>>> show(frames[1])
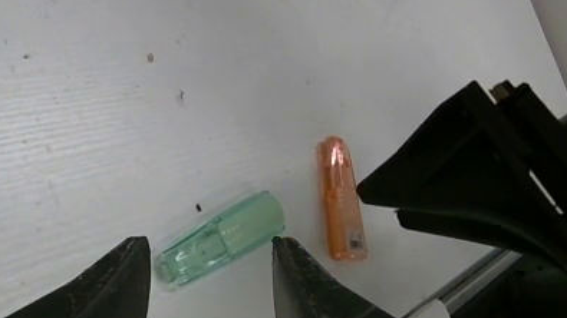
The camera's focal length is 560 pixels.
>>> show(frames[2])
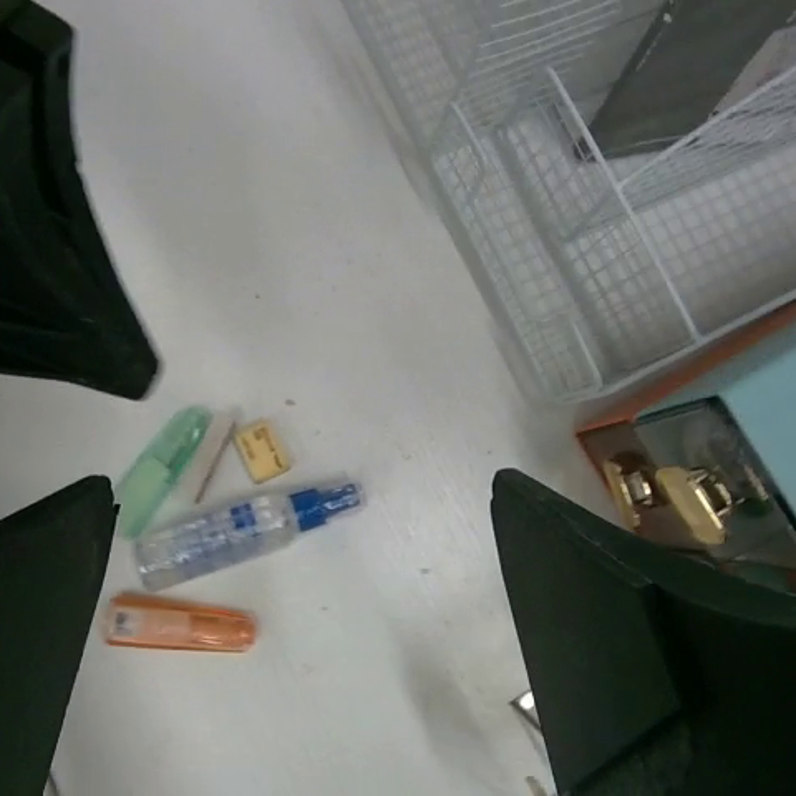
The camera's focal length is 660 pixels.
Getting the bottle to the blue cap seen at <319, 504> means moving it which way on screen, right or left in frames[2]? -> right
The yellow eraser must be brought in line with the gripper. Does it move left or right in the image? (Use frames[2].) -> right
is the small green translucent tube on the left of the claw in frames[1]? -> no
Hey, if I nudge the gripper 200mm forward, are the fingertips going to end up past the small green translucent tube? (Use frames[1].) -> yes
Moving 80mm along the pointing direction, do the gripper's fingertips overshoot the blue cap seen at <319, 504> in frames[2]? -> no
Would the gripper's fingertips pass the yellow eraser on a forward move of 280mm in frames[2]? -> yes
